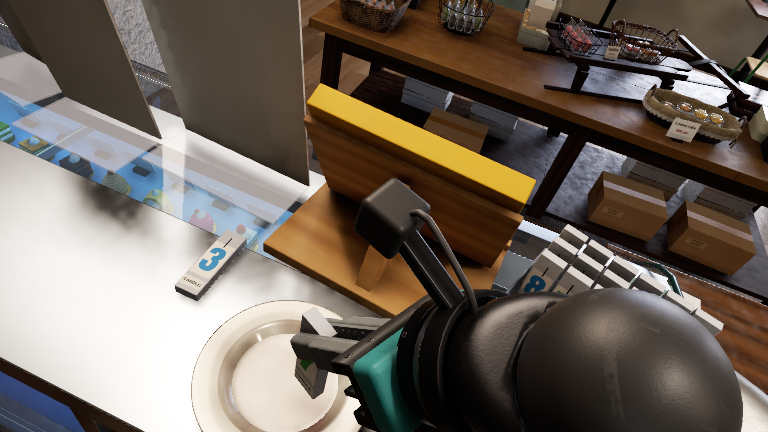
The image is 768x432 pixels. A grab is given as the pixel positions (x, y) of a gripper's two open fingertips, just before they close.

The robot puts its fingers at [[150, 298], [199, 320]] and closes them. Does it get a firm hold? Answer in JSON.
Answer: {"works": false, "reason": "misses"}

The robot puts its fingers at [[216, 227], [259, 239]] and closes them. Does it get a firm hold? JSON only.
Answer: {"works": false, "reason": "slips"}

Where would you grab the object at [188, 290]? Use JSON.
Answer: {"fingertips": [[194, 257], [232, 274]]}

